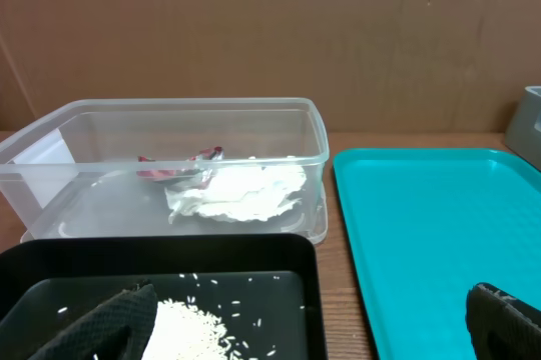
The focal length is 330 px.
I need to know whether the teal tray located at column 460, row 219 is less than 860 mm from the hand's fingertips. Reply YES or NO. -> YES
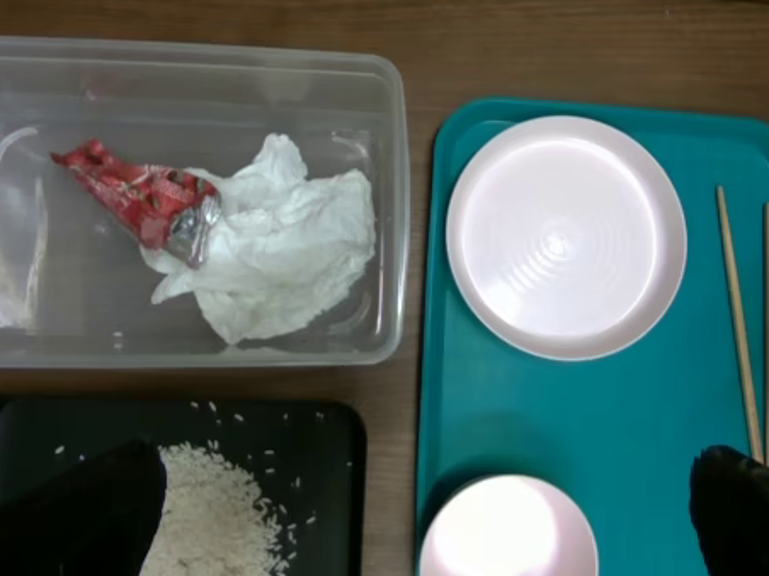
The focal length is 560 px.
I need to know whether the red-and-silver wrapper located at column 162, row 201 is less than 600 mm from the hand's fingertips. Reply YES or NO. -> YES
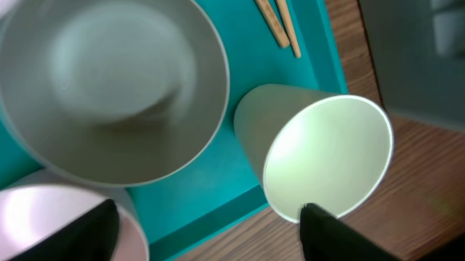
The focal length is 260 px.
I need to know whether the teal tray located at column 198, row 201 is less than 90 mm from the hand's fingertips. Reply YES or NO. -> NO
